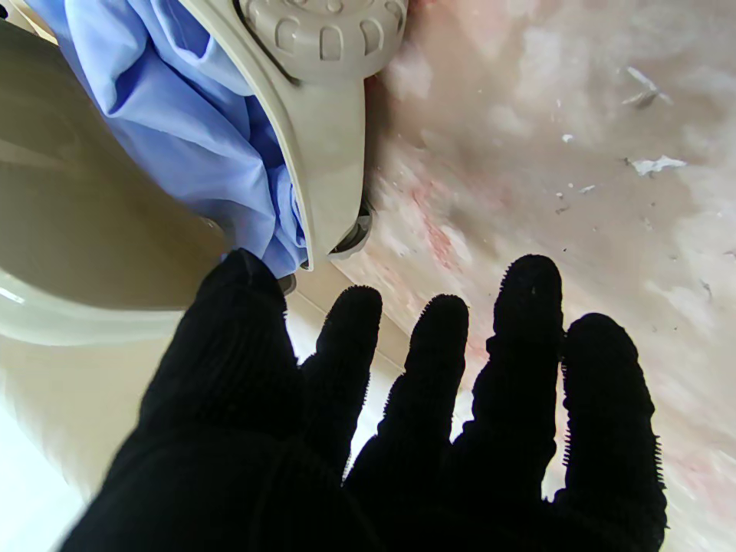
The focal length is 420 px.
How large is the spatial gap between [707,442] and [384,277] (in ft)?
0.779

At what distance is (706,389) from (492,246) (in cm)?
10.9

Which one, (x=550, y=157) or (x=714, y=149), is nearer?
(x=714, y=149)

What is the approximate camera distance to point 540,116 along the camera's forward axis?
150mm

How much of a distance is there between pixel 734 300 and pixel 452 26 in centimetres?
13.4

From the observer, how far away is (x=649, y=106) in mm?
122

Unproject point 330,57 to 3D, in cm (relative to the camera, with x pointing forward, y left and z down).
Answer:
(13.5, 1.2, -7.0)

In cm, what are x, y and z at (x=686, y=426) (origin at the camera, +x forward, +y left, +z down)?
(20.8, -15.5, 7.4)

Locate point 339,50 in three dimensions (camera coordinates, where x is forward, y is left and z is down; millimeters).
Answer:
(134, 9, -71)

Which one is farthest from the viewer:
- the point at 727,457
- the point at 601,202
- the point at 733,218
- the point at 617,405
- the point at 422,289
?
the point at 422,289

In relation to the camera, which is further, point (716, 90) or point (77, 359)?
point (77, 359)

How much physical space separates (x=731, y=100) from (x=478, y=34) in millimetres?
76

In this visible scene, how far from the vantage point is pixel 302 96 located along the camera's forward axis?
0.147 metres

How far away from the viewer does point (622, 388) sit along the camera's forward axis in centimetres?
10.4

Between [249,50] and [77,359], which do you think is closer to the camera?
[249,50]

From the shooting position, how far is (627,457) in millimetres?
98

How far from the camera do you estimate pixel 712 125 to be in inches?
4.50

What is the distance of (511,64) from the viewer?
0.475ft

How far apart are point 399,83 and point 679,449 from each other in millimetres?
235

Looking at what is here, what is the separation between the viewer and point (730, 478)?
0.211 meters

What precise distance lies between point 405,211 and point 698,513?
0.830ft

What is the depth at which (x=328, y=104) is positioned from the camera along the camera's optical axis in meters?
0.156

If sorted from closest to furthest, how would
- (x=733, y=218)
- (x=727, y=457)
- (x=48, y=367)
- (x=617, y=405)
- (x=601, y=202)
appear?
(x=617, y=405)
(x=733, y=218)
(x=601, y=202)
(x=727, y=457)
(x=48, y=367)
